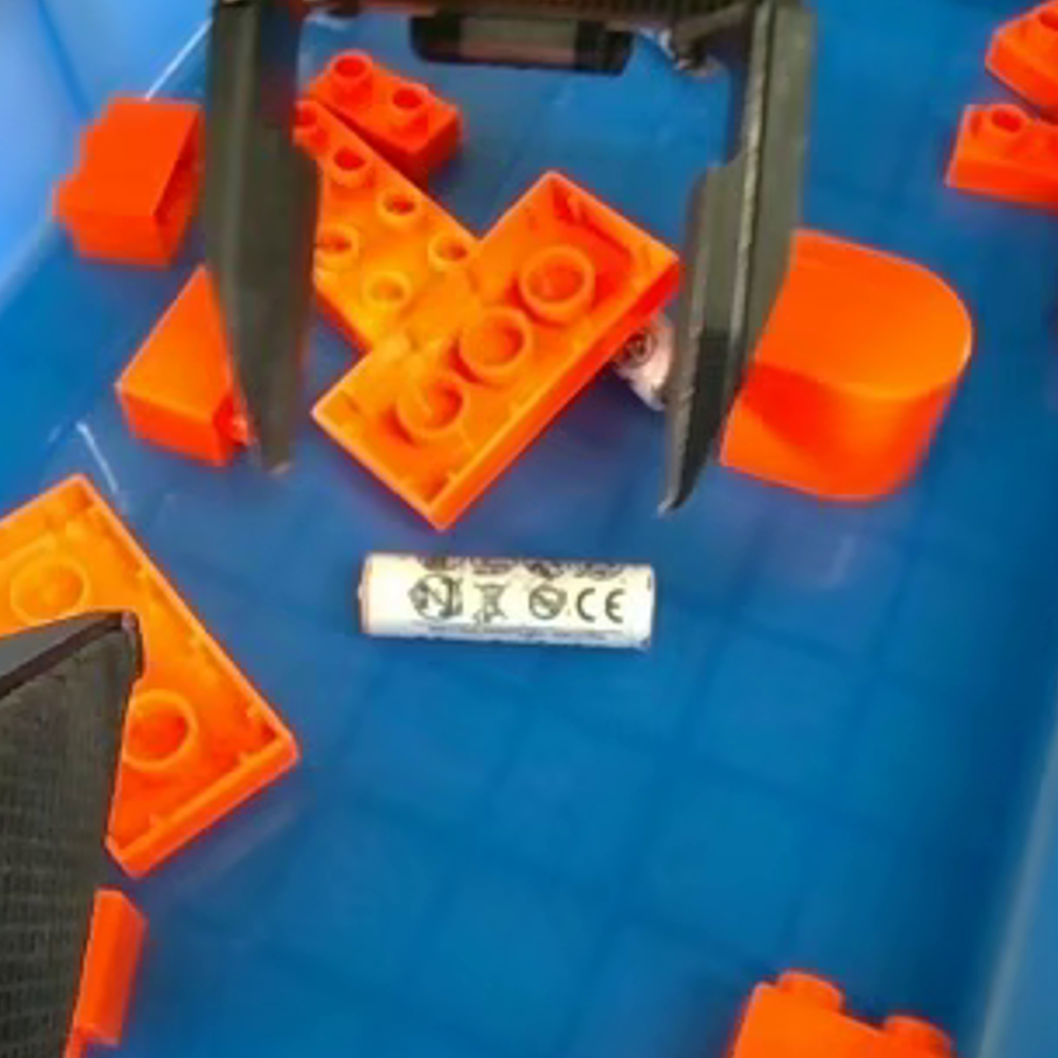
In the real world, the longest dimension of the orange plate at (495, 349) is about 6 cm.
